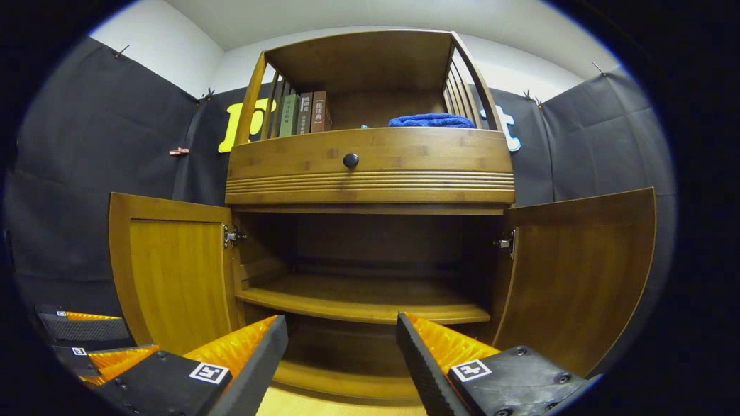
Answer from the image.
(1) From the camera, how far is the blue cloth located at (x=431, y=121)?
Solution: 45.1 centimeters
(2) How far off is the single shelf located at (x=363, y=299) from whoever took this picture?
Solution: 47.8 centimeters
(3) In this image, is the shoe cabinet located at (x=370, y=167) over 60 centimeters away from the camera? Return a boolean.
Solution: false
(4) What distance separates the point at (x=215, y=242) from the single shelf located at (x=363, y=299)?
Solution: 34.5 centimeters
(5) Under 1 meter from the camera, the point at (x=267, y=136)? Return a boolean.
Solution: true
